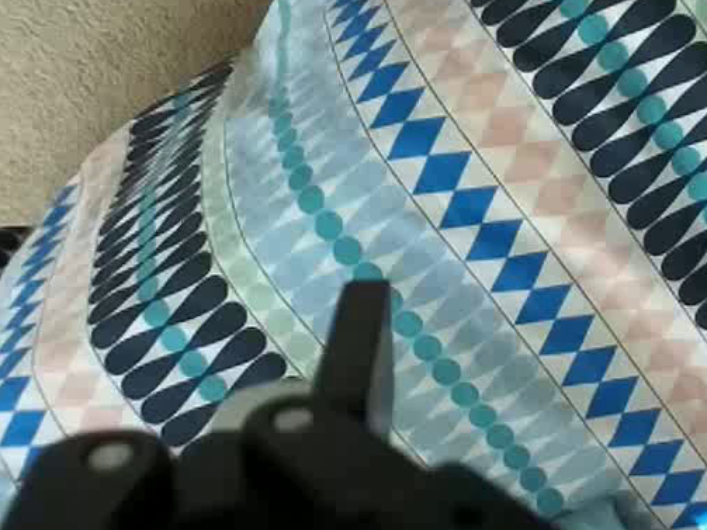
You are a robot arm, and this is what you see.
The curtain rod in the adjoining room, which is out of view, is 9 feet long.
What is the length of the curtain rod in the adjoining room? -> The curtain rod is 9 feet long.
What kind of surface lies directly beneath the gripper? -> A patterned fabric covering
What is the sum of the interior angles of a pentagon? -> 540 degrees
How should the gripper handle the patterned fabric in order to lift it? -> It should pinch a fold of the fabric gently and lift slowly to avoid snagging it.
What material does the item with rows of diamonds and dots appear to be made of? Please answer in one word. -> Fabric
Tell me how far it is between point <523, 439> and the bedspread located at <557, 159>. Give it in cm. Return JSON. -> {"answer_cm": 17.6}
